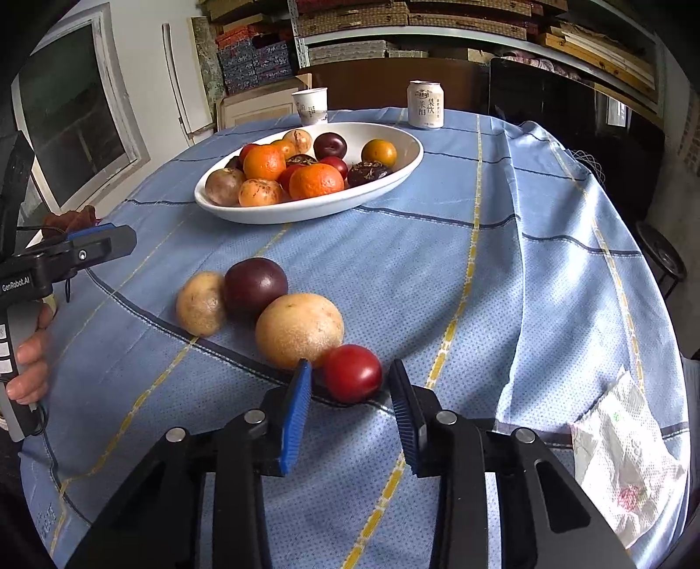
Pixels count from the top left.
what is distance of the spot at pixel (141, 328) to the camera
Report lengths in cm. 17.0
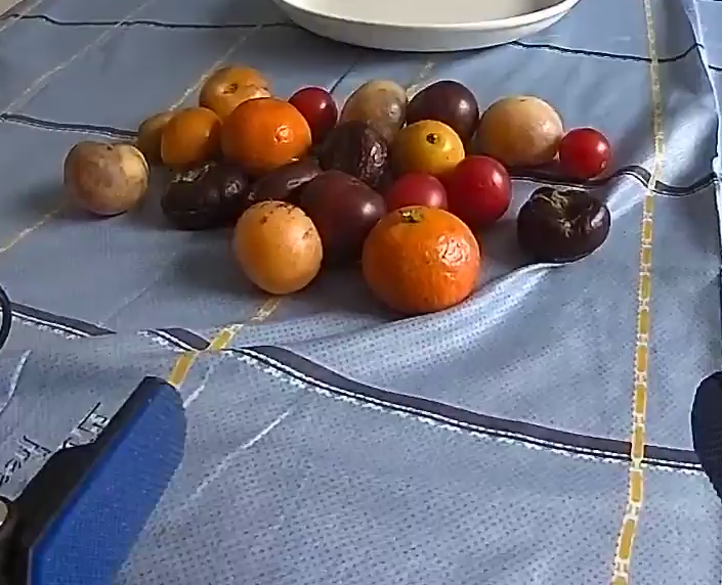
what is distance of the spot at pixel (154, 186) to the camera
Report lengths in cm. 33.6
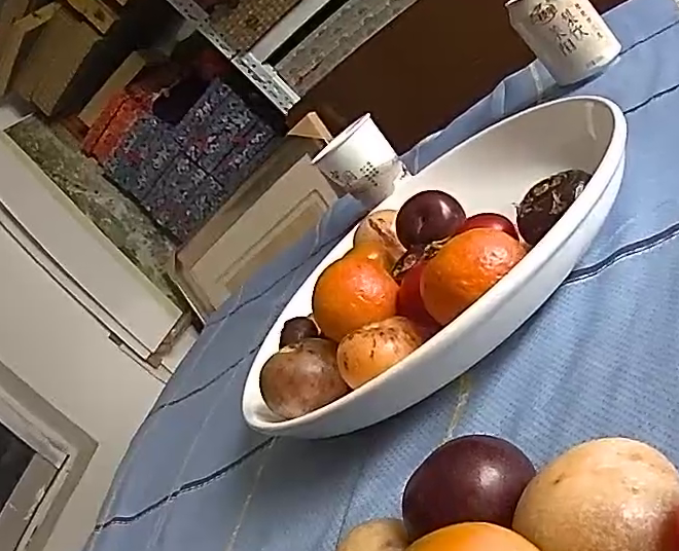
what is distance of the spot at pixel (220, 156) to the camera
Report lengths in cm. 175.3
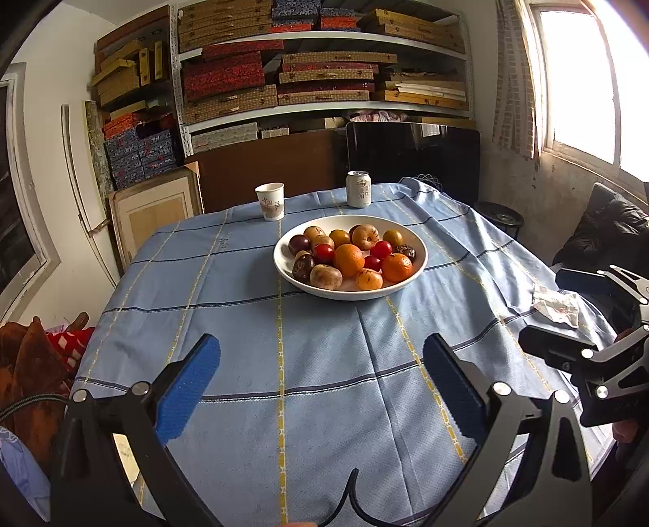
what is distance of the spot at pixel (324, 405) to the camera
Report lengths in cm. 22.6
